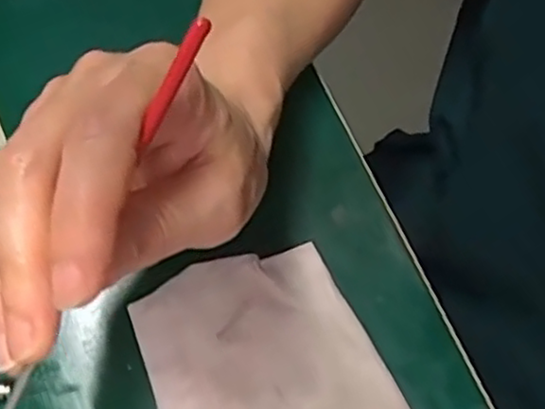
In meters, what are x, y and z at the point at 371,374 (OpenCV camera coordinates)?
(0.035, 0.061, 0.264)

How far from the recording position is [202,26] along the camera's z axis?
0.518 feet

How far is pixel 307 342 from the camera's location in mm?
270

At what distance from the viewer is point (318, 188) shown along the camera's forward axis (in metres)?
0.303

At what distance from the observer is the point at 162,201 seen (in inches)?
7.20

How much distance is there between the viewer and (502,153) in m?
0.232

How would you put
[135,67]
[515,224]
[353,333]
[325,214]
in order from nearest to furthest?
[135,67] → [515,224] → [353,333] → [325,214]

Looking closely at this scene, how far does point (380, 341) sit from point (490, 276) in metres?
0.049

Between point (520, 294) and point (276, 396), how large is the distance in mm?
94

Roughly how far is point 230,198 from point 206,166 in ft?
0.042

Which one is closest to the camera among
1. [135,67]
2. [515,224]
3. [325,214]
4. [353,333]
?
[135,67]

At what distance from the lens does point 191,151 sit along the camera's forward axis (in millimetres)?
196

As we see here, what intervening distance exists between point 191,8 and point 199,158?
217 millimetres

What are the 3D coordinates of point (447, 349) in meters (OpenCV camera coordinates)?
(0.065, 0.054, 0.277)

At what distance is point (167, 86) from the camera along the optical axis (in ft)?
0.525

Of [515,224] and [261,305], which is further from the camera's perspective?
[261,305]

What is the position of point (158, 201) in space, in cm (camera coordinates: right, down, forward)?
(-3.1, -0.1, 18.3)

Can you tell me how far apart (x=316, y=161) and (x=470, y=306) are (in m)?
0.090

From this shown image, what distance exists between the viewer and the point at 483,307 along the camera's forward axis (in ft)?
0.982

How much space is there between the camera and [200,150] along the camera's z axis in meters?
0.197
